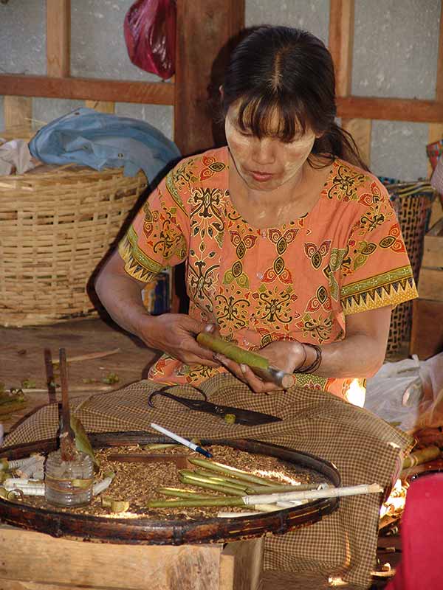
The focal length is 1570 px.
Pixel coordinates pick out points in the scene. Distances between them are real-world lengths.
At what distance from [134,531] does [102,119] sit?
20.9 feet

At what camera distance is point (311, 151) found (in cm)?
446

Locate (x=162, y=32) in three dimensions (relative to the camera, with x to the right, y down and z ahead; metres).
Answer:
(-0.38, -1.69, 10.07)

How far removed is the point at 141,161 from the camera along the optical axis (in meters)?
9.08

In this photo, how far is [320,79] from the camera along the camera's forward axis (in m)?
3.95

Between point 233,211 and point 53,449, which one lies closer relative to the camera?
point 53,449

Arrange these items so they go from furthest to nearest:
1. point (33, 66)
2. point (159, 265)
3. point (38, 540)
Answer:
1. point (33, 66)
2. point (159, 265)
3. point (38, 540)

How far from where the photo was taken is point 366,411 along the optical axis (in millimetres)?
4141

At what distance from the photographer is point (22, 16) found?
11.1 meters

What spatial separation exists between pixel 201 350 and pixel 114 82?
269 inches

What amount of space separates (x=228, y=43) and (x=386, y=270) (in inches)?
130

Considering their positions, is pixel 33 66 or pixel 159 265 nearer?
pixel 159 265

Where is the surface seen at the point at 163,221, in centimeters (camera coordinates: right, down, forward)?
(-17, -22, 459)

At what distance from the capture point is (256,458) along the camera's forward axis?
3.69 metres

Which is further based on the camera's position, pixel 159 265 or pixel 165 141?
pixel 165 141

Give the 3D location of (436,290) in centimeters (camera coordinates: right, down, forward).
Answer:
(110, -2, 804)

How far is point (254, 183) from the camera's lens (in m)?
4.22

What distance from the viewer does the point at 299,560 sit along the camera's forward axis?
3.99 metres

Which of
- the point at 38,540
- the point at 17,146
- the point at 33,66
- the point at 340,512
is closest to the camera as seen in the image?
the point at 38,540

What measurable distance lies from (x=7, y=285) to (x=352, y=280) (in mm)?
4925

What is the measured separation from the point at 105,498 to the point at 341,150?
1.75 metres

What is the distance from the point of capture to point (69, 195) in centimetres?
874

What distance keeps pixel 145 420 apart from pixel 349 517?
0.59 meters
